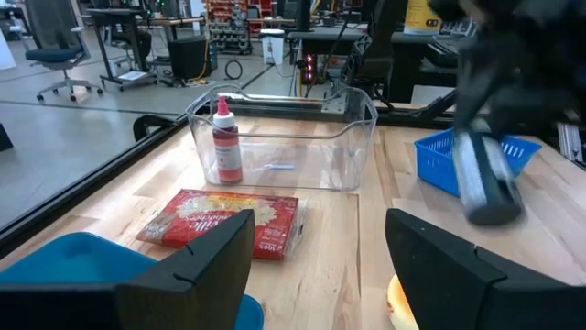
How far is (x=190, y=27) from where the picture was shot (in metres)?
4.895

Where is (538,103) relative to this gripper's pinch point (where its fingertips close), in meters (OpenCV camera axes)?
(0.124, -0.055, 0.053)

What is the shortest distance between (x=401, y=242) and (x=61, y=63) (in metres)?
4.437

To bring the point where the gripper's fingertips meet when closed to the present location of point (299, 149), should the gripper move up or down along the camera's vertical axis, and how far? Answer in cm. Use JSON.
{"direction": "up", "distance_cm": 4.2}

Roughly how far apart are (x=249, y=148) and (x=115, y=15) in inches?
169.25

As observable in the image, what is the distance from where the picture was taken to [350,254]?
31.2 centimetres

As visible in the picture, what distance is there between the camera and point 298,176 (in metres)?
0.410

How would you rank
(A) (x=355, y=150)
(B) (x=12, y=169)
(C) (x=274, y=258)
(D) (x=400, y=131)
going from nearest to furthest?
(C) (x=274, y=258)
(A) (x=355, y=150)
(D) (x=400, y=131)
(B) (x=12, y=169)

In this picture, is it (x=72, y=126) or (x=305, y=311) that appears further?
(x=72, y=126)

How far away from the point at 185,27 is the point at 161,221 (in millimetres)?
5371

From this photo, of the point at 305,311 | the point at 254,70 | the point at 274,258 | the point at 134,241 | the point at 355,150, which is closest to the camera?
the point at 305,311

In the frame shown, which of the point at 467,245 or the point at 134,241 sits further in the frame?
the point at 134,241

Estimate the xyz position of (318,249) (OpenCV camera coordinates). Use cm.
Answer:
(2.4, 8.8, 31.8)

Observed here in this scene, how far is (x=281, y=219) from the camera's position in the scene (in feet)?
1.085

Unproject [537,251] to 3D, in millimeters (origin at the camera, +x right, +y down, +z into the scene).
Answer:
(260, 90, 317)

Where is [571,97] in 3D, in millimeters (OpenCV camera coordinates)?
(149, -38, 159)

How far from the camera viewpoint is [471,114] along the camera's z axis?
17.8 centimetres

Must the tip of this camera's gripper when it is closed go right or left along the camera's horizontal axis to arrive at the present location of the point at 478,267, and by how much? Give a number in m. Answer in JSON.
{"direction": "right", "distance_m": 0.030}

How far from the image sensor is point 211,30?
5124 mm

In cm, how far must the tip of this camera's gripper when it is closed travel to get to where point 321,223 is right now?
25.2

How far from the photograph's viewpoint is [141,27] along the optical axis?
405.4 centimetres

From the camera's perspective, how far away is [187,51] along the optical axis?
13.452 feet

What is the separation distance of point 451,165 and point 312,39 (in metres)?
0.727

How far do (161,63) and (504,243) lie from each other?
195.56 inches

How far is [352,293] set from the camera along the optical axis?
26.9 centimetres

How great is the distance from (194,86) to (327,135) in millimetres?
4039

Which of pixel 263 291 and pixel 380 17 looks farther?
pixel 380 17
